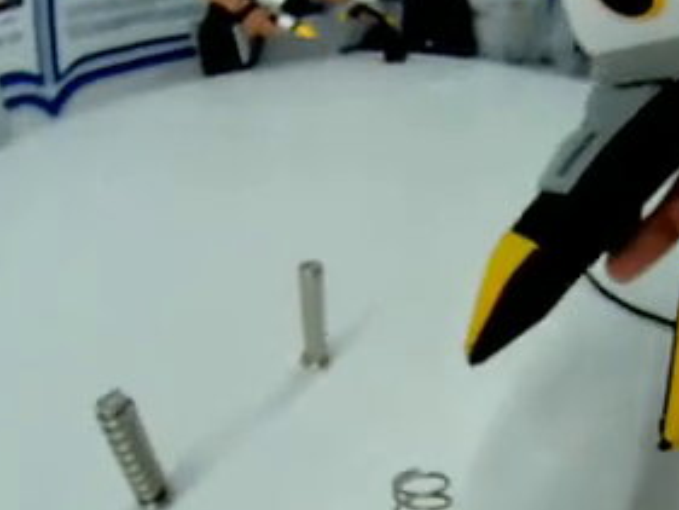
10 in — is the table at [117, 216] closer than that to the camera? (Y/N) Answer: N
Estimate how far from the lens the point at [518, 56] is. Answer: approximately 94.2 in
The table at [117, 216] from the point at [170, 177], distance? Answer: approximately 4.0 in
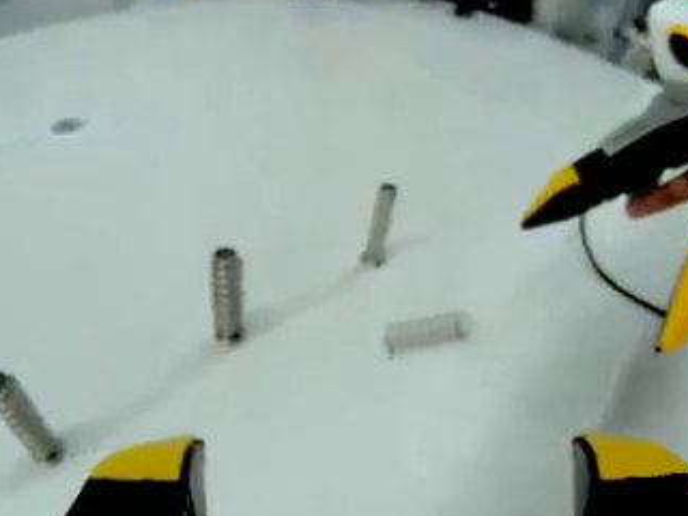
5 in — is the loose spring at [422, 332] closer than that to the camera? (Y/N) Answer: N
Estimate how far from the lens the point at [523, 259] is. Answer: approximately 13.3 in
The point at [523, 259] from the loose spring at [422, 332], distance? Answer: approximately 5.2 in
